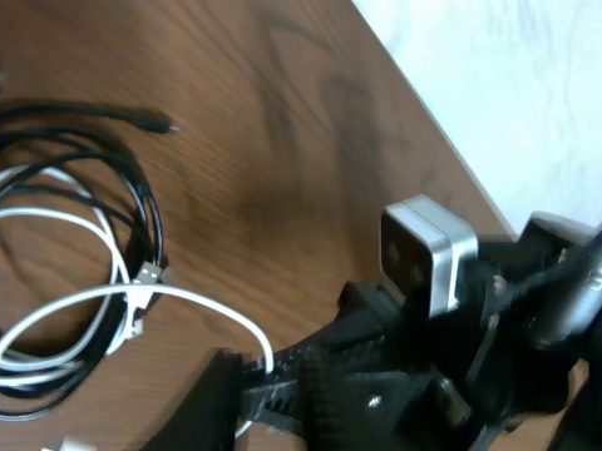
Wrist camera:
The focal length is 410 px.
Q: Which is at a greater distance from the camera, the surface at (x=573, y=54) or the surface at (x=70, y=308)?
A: the surface at (x=573, y=54)
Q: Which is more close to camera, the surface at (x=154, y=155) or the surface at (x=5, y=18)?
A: the surface at (x=5, y=18)
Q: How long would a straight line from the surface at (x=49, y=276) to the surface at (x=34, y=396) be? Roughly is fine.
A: approx. 7 cm
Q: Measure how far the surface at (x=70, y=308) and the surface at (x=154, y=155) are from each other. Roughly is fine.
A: approx. 11 cm
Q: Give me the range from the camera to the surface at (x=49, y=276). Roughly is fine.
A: approx. 22 cm
